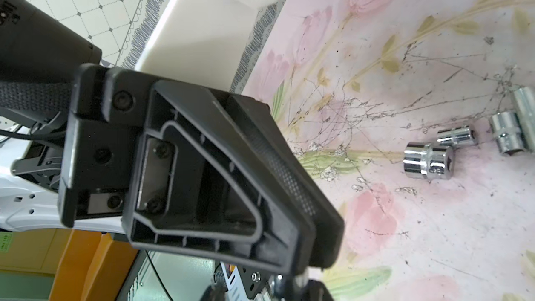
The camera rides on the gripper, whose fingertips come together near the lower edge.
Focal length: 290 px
- lateral gap from the fingertips to the medium socket at pixel x=428, y=160: 14.1 cm to the right
- fingertip plane to the medium socket at pixel x=428, y=160: 14.8 cm
